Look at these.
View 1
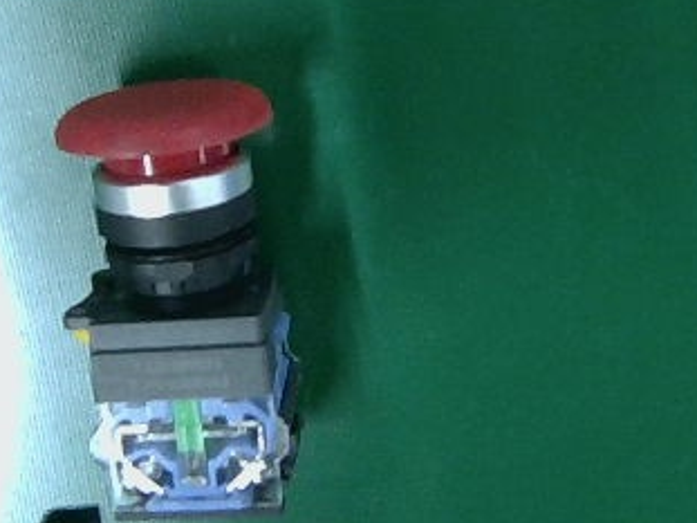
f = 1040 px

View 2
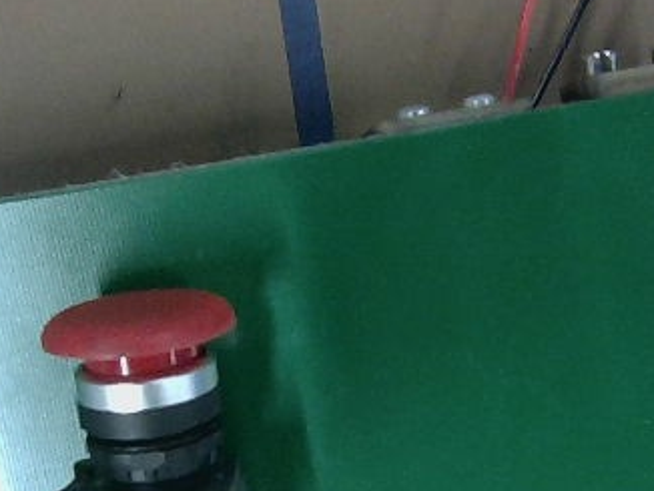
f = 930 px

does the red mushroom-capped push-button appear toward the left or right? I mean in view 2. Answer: left
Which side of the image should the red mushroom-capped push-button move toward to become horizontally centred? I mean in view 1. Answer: right
